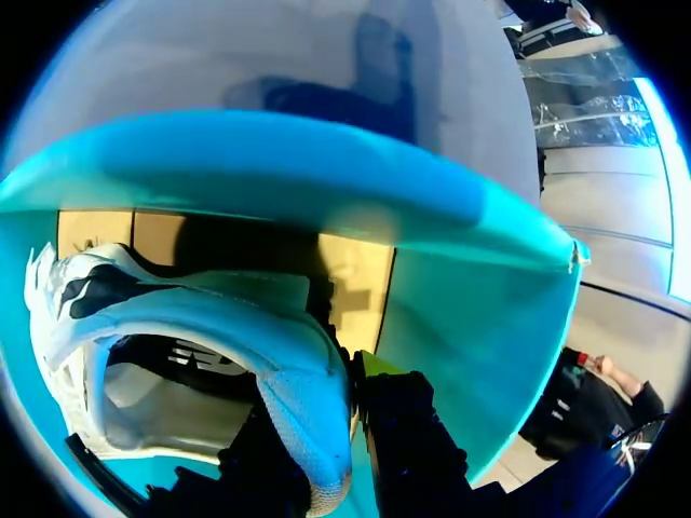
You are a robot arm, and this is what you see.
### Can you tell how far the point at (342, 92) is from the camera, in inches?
5.9 in

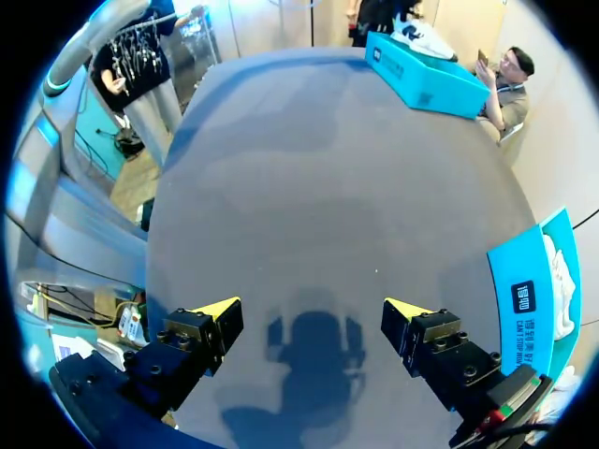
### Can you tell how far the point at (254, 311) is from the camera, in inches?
9.8 in

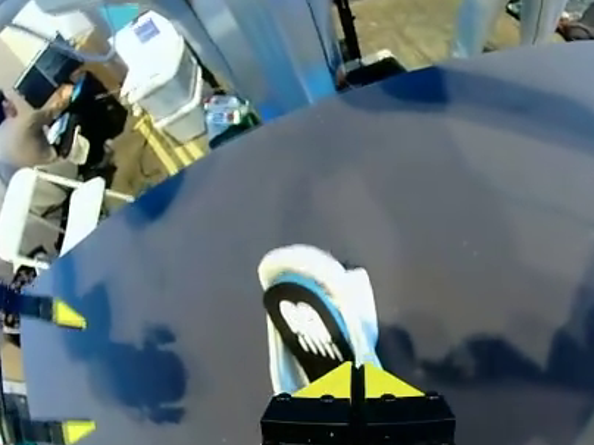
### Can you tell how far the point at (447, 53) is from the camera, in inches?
53.3 in

